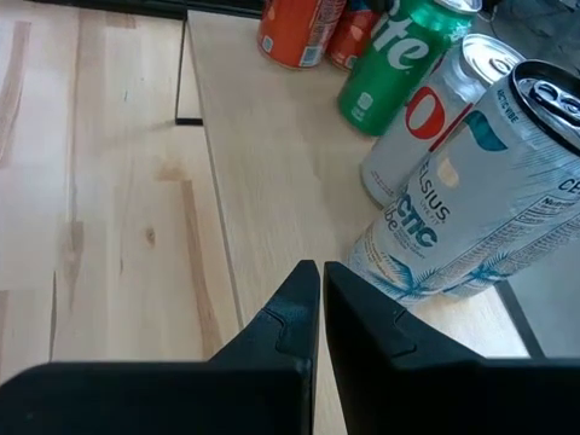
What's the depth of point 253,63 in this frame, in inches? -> 13.7 in
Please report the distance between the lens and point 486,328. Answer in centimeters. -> 27.3 cm
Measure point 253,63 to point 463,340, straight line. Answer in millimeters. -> 280 mm
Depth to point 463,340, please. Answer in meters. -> 0.263 m
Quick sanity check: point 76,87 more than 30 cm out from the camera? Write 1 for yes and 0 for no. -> 1
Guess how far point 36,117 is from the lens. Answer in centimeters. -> 42.4 cm
